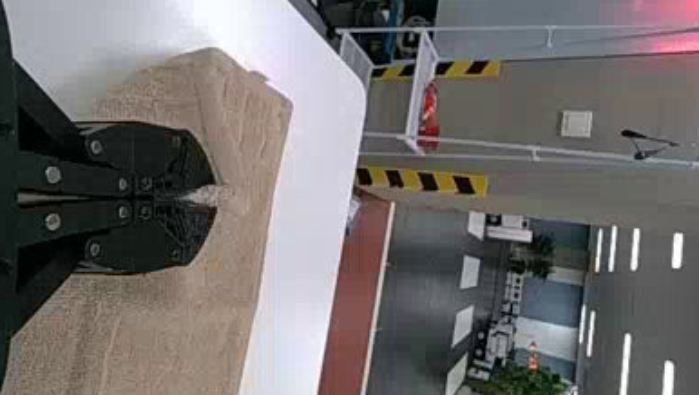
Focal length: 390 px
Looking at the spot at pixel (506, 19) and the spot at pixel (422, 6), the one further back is the spot at pixel (422, 6).
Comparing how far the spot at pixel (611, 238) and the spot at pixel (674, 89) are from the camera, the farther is the spot at pixel (611, 238).
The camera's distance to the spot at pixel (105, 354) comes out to 26 centimetres.
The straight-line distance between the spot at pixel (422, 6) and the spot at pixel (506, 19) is 56 centimetres.
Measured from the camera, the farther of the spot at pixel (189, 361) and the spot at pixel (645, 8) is the spot at pixel (645, 8).
